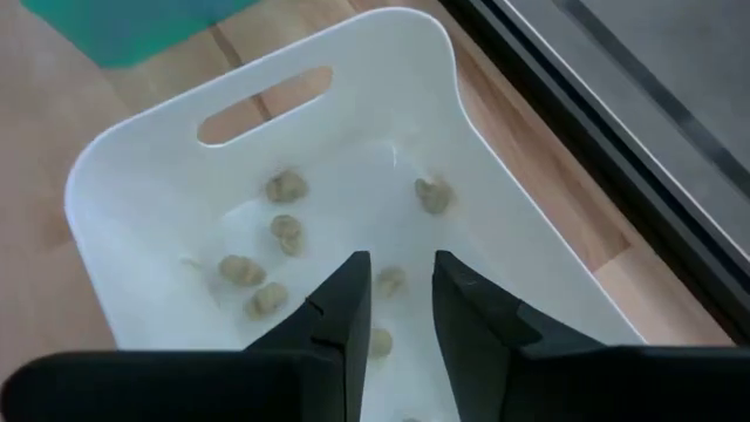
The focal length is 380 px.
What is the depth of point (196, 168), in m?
0.154
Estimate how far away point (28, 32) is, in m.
0.232
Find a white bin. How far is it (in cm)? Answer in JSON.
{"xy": [492, 176], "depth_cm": 15.6}
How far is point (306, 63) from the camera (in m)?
0.140
